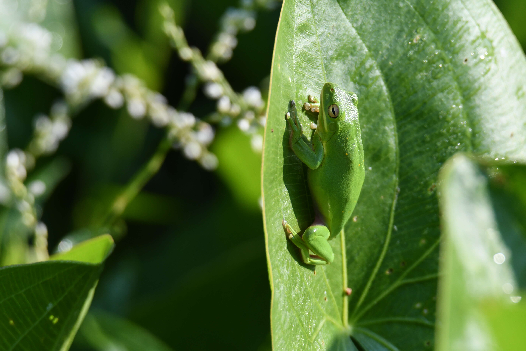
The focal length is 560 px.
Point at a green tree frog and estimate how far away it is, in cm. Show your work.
Pixel: (328, 169)
Endpoints: (320, 264), (336, 84)
Size in the image = √((336 - 320)² + (264 - 84)²) = 181 px
Physical size ≈ 4.0 cm
Depth = focal length × physical size / size in the image = 560 × 4.0 / 181 = 12.4 cm
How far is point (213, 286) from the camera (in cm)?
16.9
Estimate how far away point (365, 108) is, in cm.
12.4
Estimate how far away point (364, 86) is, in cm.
12.4
